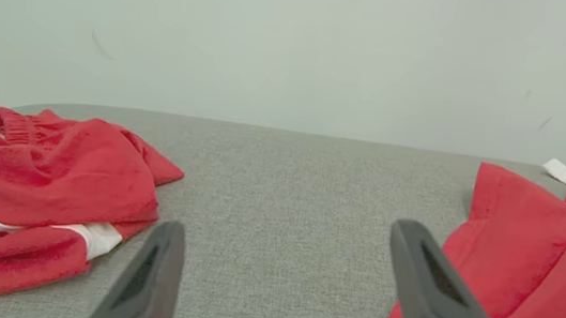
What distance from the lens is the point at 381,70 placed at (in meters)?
0.622

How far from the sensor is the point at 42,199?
10.23 inches

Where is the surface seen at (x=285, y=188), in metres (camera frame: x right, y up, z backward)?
(0.001, -0.021, -0.361)

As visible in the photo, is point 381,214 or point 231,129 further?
point 231,129

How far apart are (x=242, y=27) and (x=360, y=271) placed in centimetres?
40.1

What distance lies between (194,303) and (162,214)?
8.1 cm

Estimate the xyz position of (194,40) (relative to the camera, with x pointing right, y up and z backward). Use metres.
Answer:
(-0.105, 0.139, -0.622)

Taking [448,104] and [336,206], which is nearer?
[336,206]

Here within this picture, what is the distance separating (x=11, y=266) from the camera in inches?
9.89

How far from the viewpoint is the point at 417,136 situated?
0.648 m

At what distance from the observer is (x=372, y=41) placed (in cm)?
61.1

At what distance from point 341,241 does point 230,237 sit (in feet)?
0.215

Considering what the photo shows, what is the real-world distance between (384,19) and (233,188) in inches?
13.32

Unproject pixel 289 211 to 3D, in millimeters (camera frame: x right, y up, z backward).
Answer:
(3, -33, -334)

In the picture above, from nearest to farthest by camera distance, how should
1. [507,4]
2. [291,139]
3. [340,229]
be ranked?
[340,229] → [291,139] → [507,4]

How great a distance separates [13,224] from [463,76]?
51.6 centimetres

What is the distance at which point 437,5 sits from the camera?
0.592 m

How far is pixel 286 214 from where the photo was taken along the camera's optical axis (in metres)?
0.331

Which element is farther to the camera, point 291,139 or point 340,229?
point 291,139

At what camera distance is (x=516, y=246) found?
0.297 meters

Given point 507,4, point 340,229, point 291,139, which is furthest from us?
point 507,4

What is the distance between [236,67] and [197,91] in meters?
0.057

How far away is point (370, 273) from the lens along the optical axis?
28.4cm
